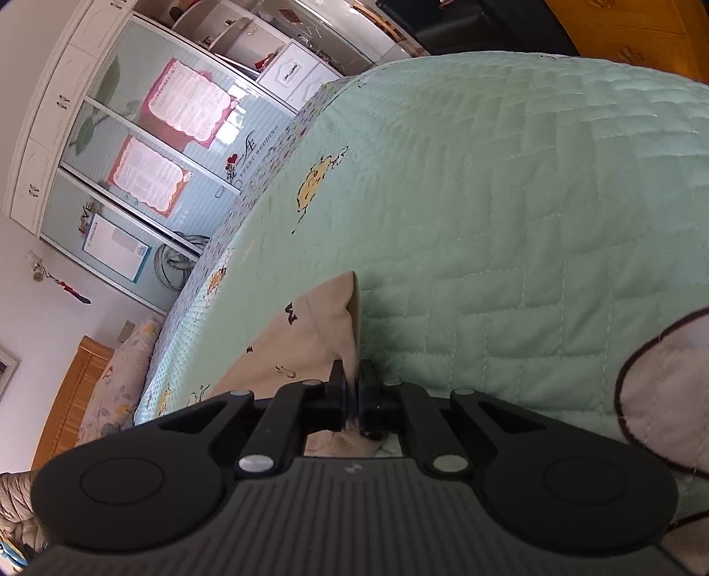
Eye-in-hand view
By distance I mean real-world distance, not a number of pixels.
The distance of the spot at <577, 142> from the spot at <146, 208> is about 274.3 cm.
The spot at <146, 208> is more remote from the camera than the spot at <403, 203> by 199.6 cm.
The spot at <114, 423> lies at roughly 109.7 cm from the camera.
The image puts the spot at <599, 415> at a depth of 6.0 cm.
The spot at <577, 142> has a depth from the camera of 9.1 cm.
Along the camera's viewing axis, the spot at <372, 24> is 322.3 cm out.
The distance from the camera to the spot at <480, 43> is 74.6 cm.
